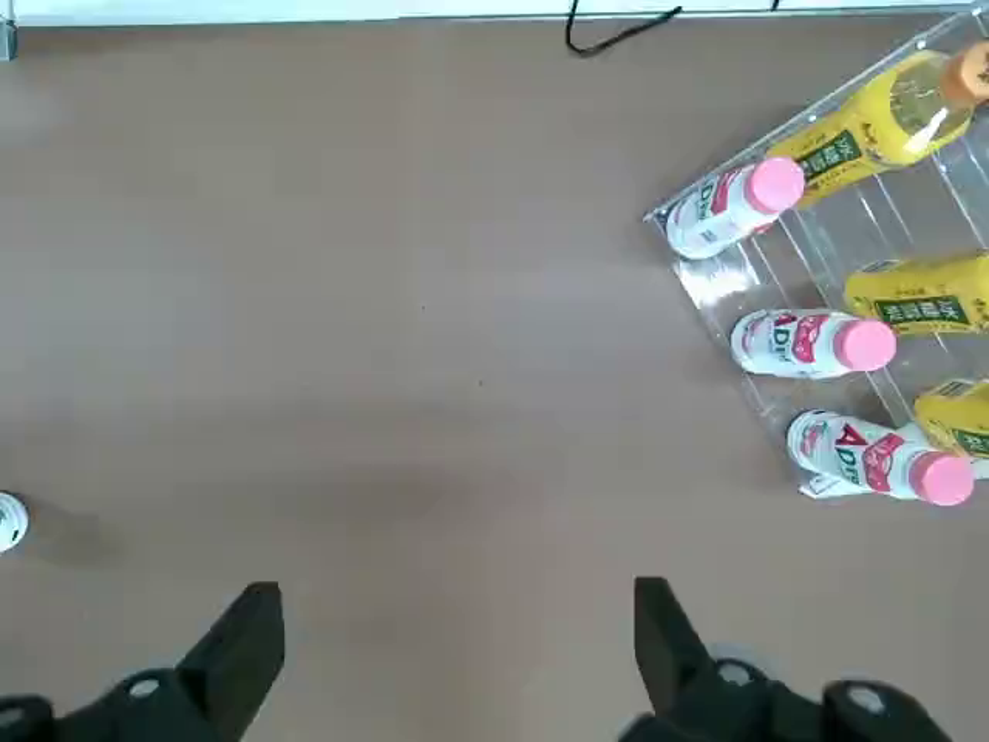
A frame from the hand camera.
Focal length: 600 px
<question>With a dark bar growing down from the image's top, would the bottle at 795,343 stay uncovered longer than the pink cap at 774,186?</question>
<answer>yes</answer>
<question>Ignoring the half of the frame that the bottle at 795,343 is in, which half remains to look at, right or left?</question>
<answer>left</answer>
